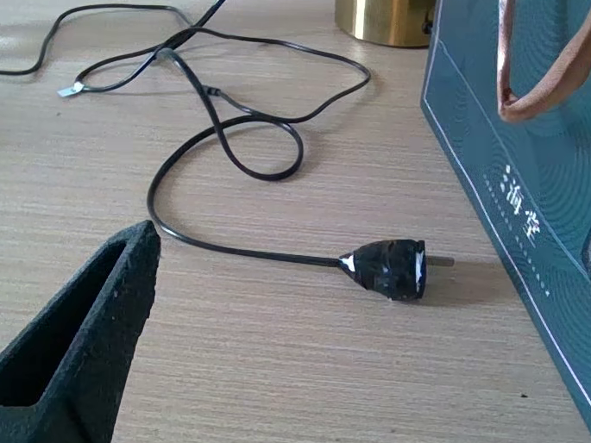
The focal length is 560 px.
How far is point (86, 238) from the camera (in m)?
0.324
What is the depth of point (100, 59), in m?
0.467
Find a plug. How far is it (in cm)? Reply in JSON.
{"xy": [385, 264], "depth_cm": 28.6}
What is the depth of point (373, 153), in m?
0.374
